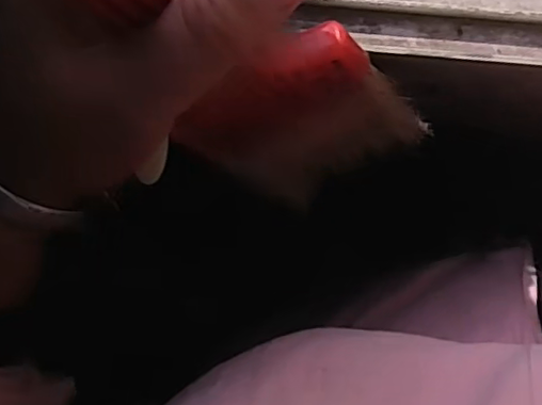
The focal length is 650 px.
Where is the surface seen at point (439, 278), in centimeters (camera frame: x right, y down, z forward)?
(8.6, 3.9, 33.4)

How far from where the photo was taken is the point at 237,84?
0.598 ft

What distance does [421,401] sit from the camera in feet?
0.62

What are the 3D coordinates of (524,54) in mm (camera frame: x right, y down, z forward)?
(91, -53, 223)

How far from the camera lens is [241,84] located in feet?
0.60

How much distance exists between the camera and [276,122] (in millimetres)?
215

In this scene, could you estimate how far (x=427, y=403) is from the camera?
0.19 meters

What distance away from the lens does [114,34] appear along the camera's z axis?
15.5 cm

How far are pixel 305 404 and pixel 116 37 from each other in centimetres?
11.2

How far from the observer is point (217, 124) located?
20.6 cm

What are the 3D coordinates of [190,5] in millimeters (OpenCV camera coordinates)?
(-18, -45, 147)

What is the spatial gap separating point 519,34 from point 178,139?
0.413ft

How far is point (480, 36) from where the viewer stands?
22.4 cm

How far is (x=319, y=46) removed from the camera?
190mm
